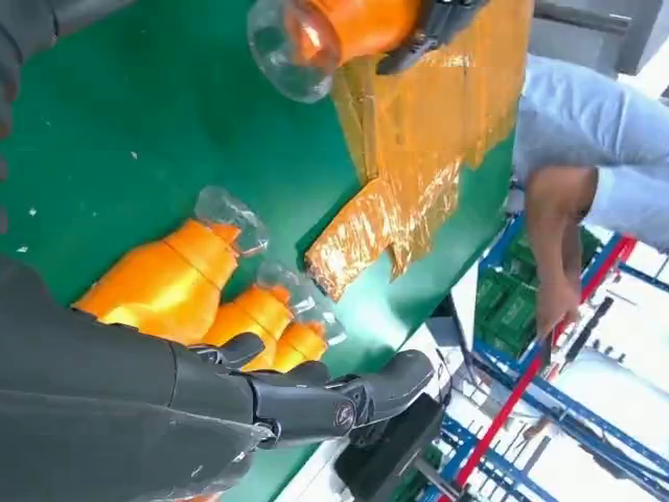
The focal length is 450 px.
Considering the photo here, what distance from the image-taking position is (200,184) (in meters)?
0.33

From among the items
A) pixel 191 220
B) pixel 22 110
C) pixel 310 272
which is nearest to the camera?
pixel 22 110

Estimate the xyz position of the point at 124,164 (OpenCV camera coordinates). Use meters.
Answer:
(-0.133, -0.055, 0.281)

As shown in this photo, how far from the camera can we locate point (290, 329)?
46.6cm

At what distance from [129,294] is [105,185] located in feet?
0.23

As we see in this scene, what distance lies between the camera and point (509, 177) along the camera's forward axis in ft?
2.88

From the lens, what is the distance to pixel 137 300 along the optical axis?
28.3 centimetres

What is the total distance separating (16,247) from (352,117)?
29.2cm

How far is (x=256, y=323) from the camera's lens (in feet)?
1.26

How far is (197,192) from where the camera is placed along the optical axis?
1.097 ft

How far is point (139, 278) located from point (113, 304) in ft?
0.07

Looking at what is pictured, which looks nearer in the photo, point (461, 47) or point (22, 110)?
point (22, 110)

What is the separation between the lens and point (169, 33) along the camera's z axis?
263mm

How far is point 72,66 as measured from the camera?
0.23m

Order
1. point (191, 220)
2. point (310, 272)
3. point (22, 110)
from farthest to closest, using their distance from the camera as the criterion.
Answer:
1. point (310, 272)
2. point (191, 220)
3. point (22, 110)

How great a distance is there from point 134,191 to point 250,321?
14.5cm

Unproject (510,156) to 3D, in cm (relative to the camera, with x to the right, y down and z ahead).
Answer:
(31.8, -17.1, 83.1)

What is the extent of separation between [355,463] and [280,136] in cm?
79.3

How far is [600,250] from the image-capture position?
118.51 inches

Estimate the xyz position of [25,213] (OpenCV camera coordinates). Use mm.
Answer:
(-176, -21, 249)

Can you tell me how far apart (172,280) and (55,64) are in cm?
14.0

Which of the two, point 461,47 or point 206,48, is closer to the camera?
point 206,48
